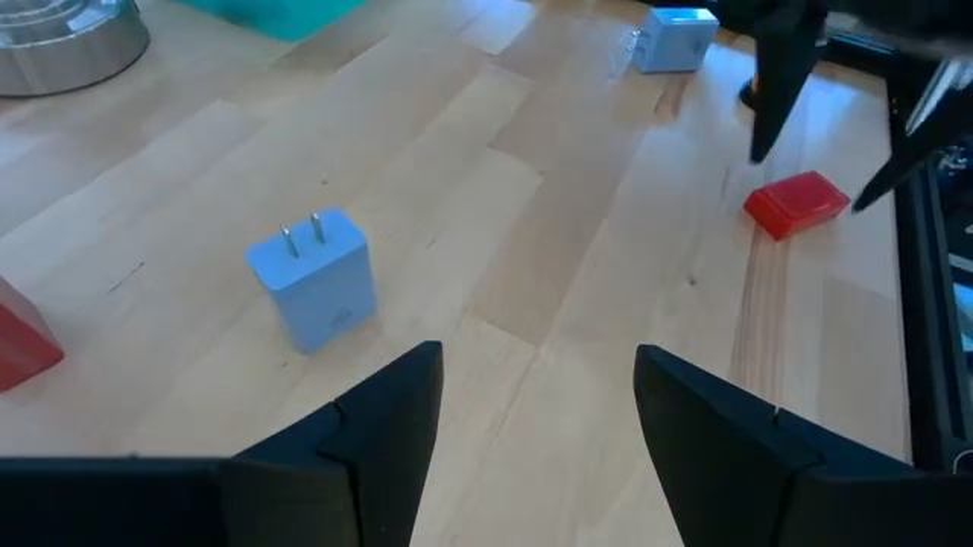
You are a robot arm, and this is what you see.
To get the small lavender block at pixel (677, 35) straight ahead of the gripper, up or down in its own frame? up
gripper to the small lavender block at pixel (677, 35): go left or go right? right
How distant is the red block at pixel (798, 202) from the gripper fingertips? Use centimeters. 29.7 cm
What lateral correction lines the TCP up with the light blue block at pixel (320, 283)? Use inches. 3.3 in to the left
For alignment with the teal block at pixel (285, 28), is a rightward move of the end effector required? no
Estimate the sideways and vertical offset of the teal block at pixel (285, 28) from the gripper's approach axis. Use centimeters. 17.9 cm to the left, then 11.2 cm up
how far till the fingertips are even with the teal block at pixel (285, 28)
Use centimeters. 34.6 cm
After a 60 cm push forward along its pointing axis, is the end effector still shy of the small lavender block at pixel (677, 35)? no
